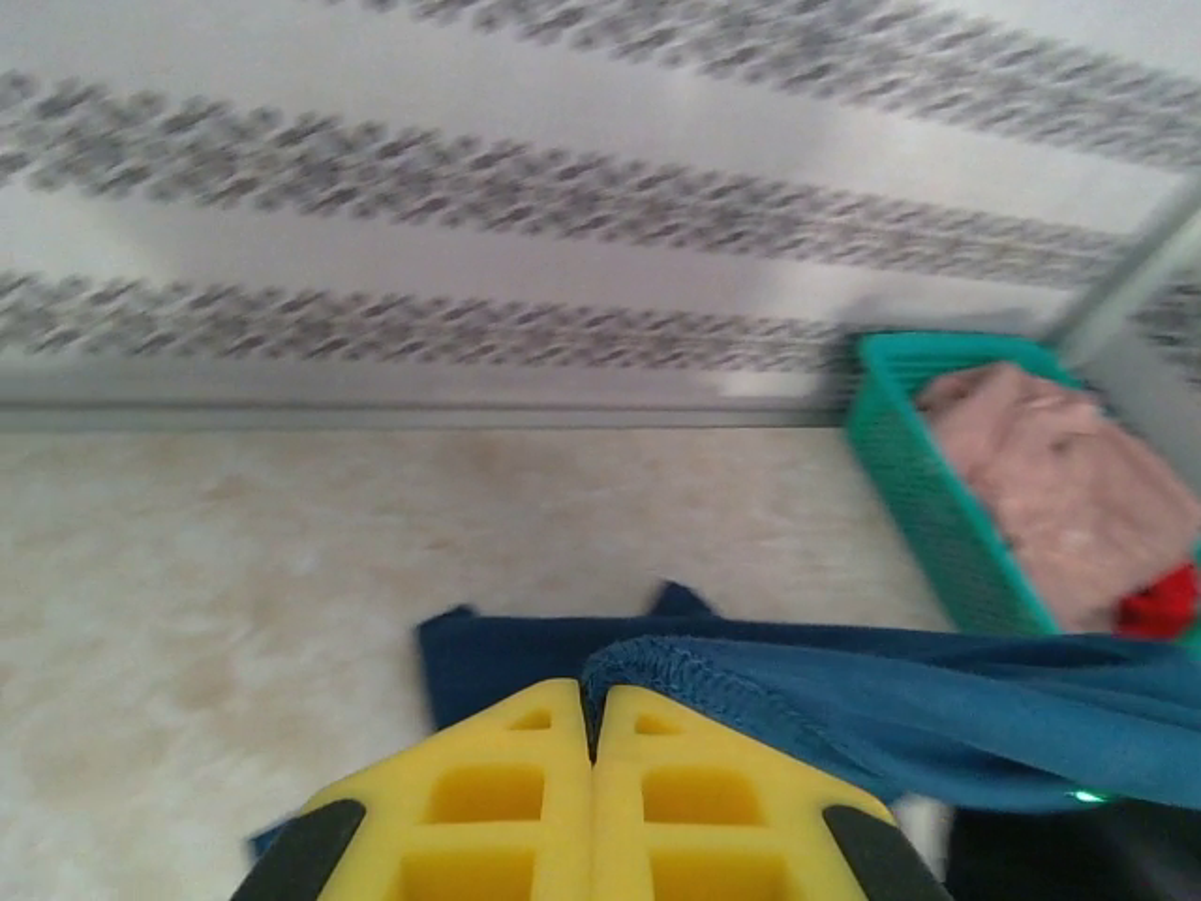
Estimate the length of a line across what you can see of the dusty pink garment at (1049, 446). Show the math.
Real span ~ 23.9 cm
Endpoints: (994, 365), (1143, 584)
Span in pixels = sqrt((1143 - 994)**2 + (584 - 365)**2) = 265 px
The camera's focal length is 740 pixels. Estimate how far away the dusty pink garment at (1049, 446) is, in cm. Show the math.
Distance from the camera = focal length * real span / span in pixels = 740 * 23.9 / 265 = 66.7 cm
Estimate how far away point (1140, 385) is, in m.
0.735
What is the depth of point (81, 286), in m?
0.481
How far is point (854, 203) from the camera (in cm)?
59.0
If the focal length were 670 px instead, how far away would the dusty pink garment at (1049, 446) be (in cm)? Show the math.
Distance from the camera = focal length * real span / span in pixels = 670 * 23.9 / 265 = 60.4 cm
